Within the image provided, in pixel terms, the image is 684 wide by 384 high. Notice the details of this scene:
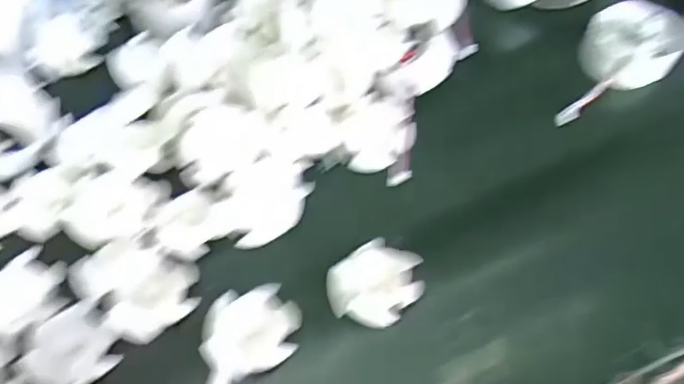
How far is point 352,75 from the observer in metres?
0.328

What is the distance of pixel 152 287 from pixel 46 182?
0.094 m

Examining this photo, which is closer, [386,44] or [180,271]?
[180,271]

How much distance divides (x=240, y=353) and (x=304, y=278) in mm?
54

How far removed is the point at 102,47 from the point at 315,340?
0.240 metres

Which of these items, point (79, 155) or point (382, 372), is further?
point (79, 155)

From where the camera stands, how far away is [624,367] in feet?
0.892

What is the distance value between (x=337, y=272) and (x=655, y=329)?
0.161 m

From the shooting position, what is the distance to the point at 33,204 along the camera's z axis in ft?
1.000

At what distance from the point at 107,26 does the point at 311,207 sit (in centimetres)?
20.1

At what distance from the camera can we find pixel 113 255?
0.282m

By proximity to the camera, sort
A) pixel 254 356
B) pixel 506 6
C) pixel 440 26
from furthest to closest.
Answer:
pixel 506 6 > pixel 440 26 > pixel 254 356

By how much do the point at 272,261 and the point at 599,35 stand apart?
26.3 centimetres

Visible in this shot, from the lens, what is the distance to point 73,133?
32.8cm

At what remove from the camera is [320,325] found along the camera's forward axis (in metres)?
0.285

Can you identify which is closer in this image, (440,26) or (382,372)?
(382,372)

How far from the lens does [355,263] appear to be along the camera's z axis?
28.1 cm

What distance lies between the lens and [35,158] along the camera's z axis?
0.320m

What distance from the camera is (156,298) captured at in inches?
10.86

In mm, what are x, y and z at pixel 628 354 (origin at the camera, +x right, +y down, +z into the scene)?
(141, 80, 275)

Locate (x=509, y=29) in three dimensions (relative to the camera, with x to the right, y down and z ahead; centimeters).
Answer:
(12.6, -12.2, 42.0)

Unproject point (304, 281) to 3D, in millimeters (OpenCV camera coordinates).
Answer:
(-20, 47, 296)

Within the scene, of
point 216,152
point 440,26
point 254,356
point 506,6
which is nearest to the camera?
point 254,356
